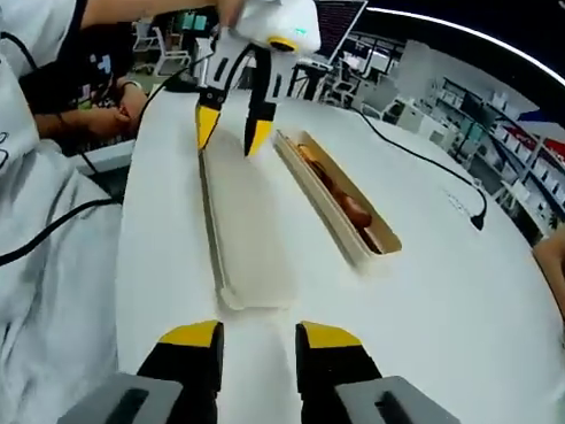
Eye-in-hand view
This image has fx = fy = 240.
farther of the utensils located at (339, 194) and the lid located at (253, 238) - The utensils.
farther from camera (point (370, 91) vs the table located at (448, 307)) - Point (370, 91).
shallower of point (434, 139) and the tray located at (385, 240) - The tray located at (385, 240).
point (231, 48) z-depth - 194 mm.
